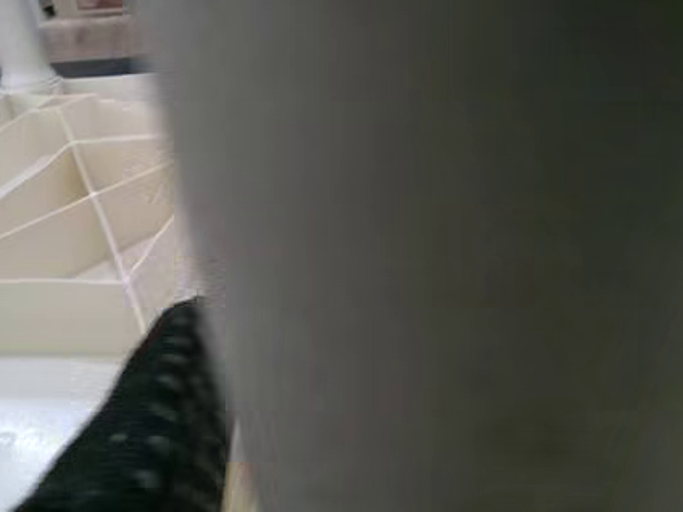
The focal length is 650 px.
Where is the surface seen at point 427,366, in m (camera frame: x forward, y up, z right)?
(0.059, -0.010, 0.008)

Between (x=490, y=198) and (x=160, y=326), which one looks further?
(x=160, y=326)

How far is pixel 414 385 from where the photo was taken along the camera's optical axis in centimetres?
6.0

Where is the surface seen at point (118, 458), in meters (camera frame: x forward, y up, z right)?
(0.066, -0.021, -0.023)

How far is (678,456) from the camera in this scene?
0.204 feet

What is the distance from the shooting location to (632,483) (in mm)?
63

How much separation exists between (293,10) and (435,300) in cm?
2.6

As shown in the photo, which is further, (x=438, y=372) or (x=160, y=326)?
(x=160, y=326)

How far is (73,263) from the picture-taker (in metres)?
0.258

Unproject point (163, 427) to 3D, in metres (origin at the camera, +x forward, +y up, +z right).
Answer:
(0.069, -0.018, -0.019)

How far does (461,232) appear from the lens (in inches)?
2.07

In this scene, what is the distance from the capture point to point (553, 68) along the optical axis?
47mm

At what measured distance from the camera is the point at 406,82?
49mm

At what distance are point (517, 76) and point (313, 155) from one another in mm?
16

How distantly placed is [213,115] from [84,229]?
0.232 m

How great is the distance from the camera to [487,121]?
49mm

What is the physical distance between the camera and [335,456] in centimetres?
6.6

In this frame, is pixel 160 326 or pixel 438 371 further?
pixel 160 326
